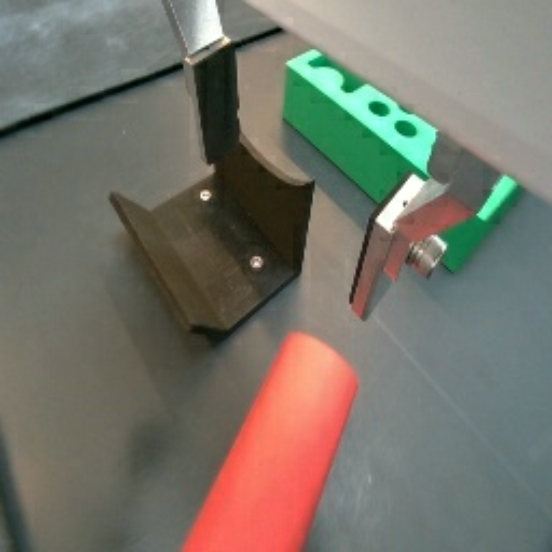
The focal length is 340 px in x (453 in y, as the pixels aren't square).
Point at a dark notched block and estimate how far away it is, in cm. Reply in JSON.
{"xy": [199, 244], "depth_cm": 28.5}
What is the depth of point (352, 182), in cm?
34.8
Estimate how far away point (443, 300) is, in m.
0.281
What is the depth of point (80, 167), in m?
0.335
